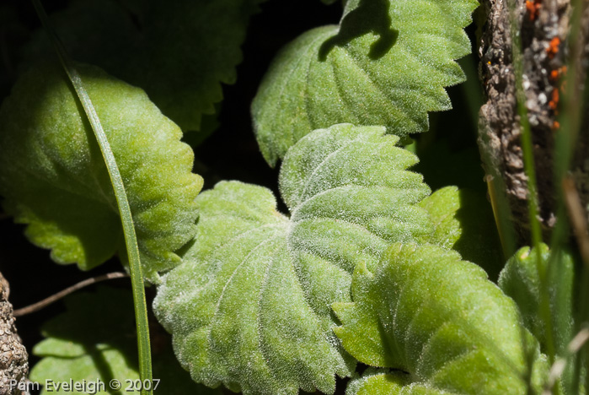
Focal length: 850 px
* **distance camera to pixel (329, 235) (cm):** 14
* **nearer item, pixel (346, 318) vs the brown branch at (67, 292):** pixel (346, 318)
* **farther target (the green leaf at (529, 294), pixel (174, 20)):** pixel (174, 20)
* **depth at pixel (186, 76) (cm):** 17
